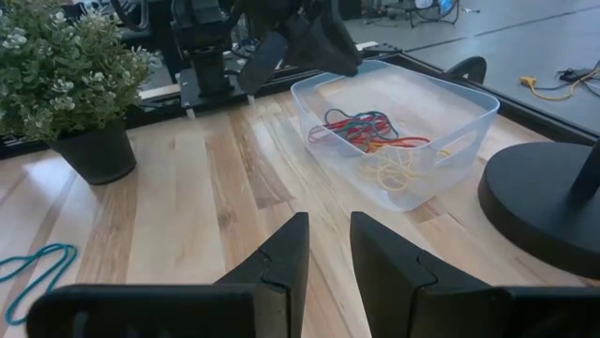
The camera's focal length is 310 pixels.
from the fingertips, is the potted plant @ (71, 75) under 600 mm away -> Yep.
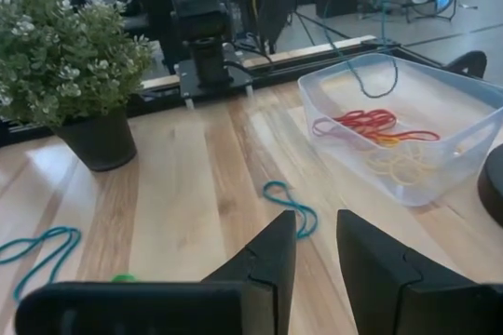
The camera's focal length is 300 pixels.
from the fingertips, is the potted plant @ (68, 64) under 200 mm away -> Nope.
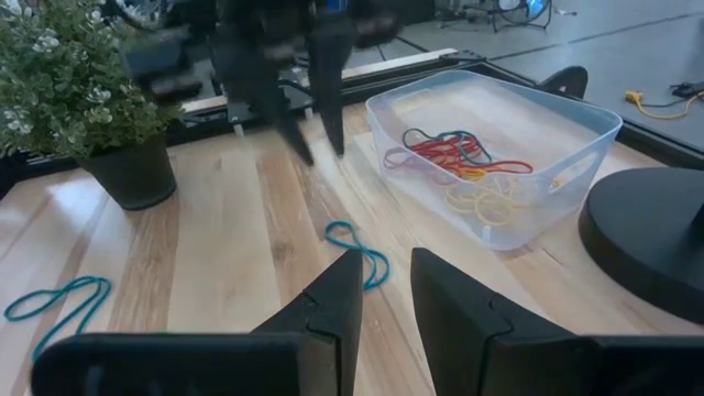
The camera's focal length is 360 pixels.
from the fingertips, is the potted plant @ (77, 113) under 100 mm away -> Nope.
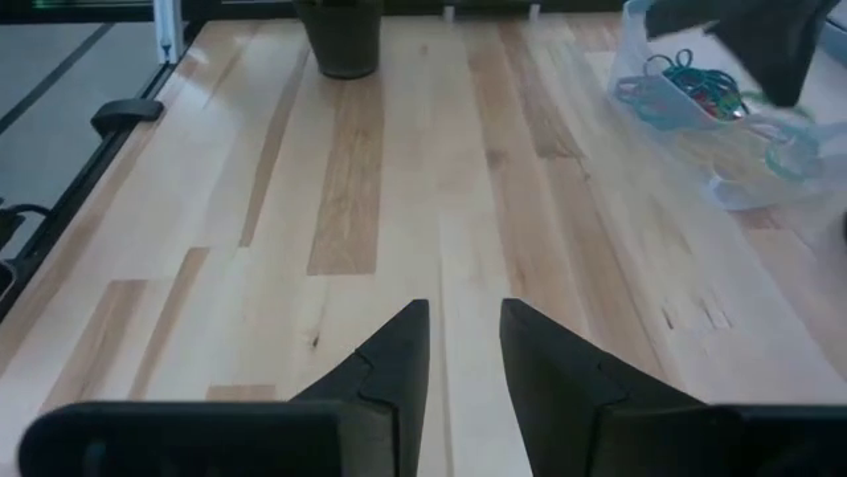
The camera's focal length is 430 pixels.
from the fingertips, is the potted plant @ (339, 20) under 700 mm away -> Yep.
